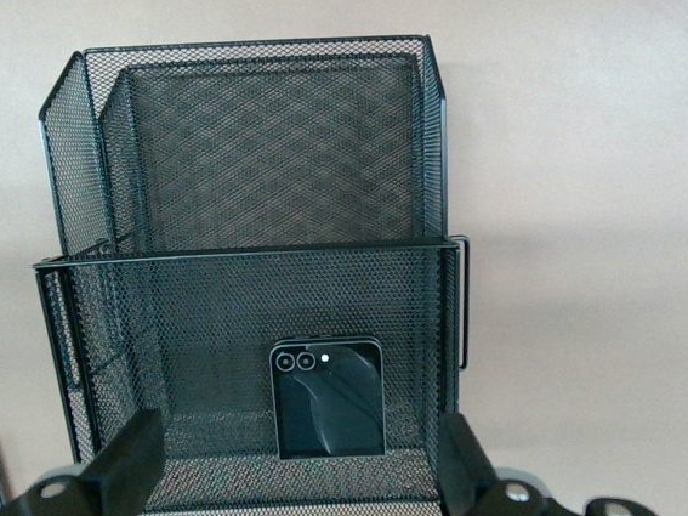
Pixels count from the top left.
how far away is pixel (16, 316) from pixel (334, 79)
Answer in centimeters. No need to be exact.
36 centimeters
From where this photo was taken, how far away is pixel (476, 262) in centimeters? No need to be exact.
43 centimeters
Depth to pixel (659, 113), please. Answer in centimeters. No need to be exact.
41 centimeters
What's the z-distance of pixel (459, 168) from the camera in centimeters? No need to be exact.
41 centimeters
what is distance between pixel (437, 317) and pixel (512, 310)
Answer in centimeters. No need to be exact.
16 centimeters
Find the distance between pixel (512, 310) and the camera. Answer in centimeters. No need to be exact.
44 centimeters
